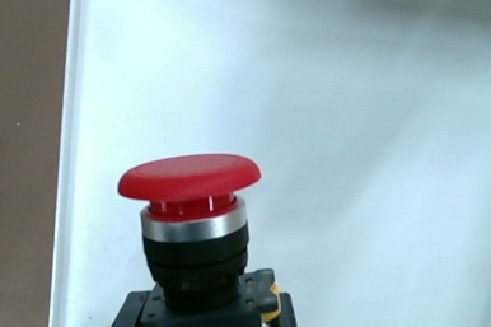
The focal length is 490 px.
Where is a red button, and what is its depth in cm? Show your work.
Pixel: (185, 187)
Opposite edges: (121, 194), (255, 181)
Apparent size = sqrt((255 - 121)^2 + (194 - 181)^2) = 135 px
Physical size ≈ 3.7 cm
Distance = focal length * physical size / apparent size = 490 * 3.7 / 135 = 13.4 cm
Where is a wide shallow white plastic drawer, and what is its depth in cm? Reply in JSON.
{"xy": [429, 88], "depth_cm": 24.7}
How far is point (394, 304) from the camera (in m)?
0.276
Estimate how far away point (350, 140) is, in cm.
24.8
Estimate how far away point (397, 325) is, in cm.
27.9
